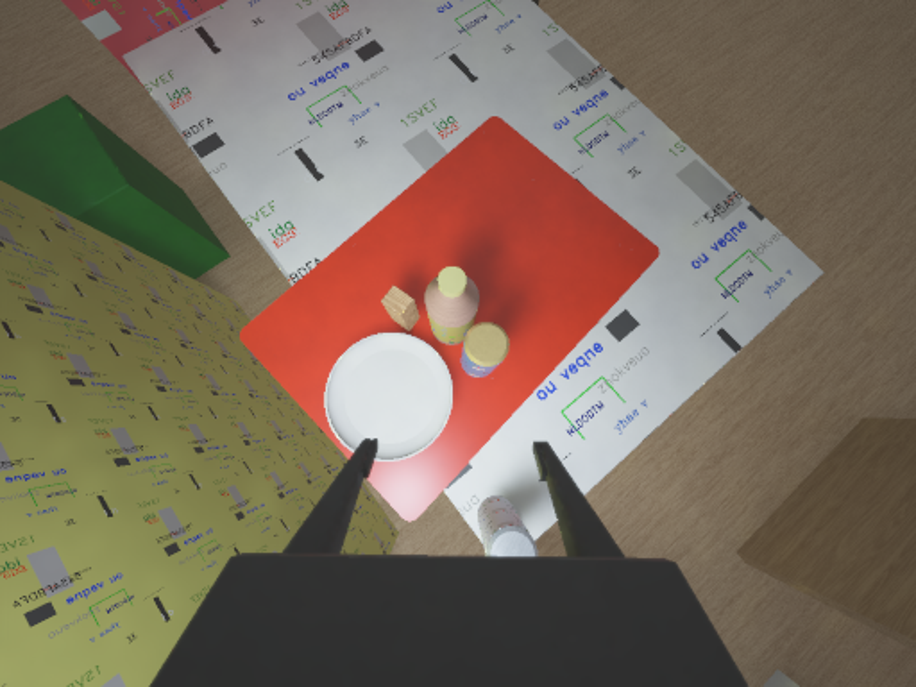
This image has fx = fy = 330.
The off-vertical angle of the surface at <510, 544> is 90 degrees.
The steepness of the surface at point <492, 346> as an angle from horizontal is 0 degrees.
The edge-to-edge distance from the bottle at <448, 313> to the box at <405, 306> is 19 mm.
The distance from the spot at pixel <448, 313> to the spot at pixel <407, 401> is 177 mm.
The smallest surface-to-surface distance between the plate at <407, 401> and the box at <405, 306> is 10 mm.
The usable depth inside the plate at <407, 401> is 19 mm.
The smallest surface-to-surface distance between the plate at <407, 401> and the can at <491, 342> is 23 mm.
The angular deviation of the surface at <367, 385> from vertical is 90 degrees.
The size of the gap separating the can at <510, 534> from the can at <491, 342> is 168 mm.
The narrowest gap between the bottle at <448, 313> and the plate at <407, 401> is 18 mm.
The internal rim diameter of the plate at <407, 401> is 179 mm.
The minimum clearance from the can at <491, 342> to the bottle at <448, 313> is 11 mm.
